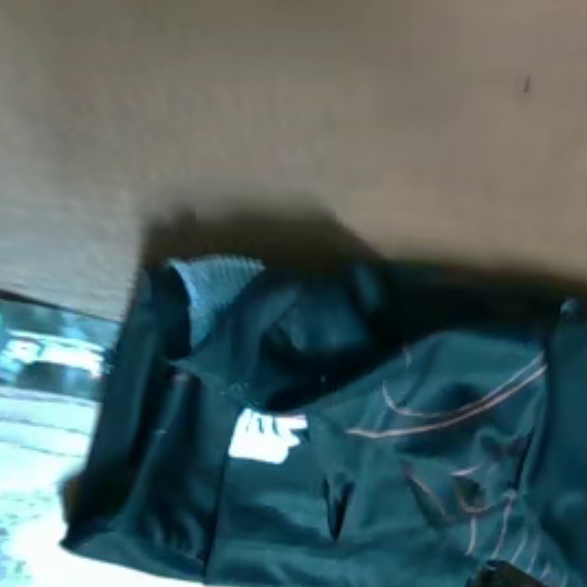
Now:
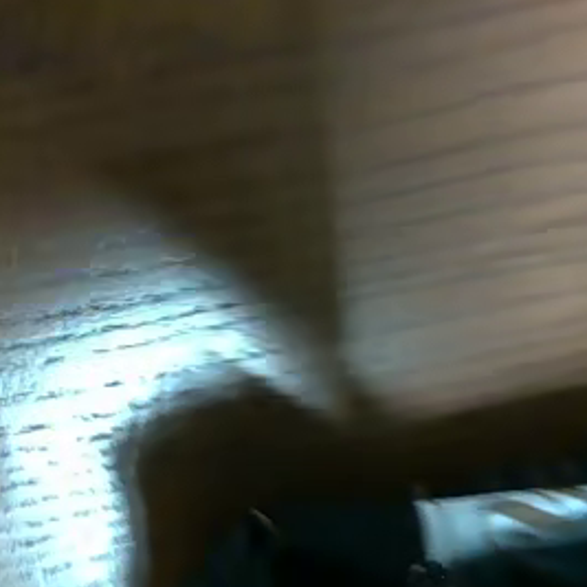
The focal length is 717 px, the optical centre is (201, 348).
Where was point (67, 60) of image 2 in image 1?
out of view
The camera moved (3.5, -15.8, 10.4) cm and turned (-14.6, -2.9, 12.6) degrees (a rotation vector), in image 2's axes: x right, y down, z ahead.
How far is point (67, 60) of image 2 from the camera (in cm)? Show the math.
Same point in image 1: out of view, so can't triangulate
Depth ≈ 8.0 cm
